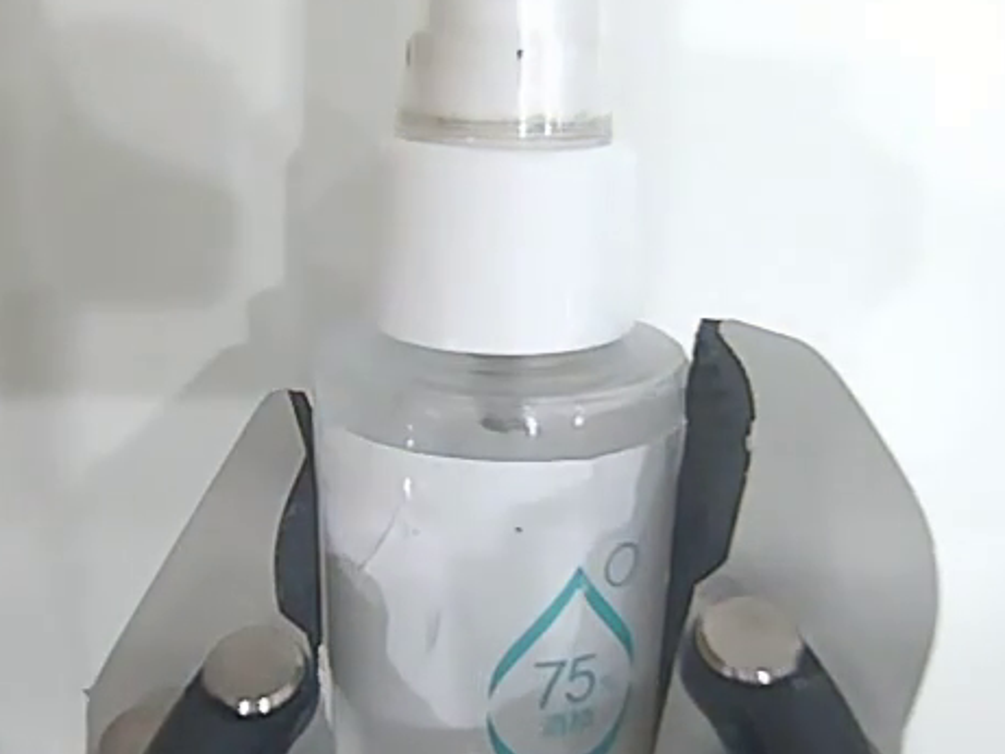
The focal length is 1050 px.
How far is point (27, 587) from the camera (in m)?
0.168
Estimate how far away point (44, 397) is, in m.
0.159
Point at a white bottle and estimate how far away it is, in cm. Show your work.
Location: (509, 421)
Endpoints: (317, 449), (677, 469)
Size in the image = sqrt((677 - 317)**2 + (469 - 449)**2) = 361 px
Physical size ~ 3.5 cm
Distance = focal length * physical size / size in the image = 1050 * 3.5 / 361 = 10.2 cm
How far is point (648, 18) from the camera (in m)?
0.143
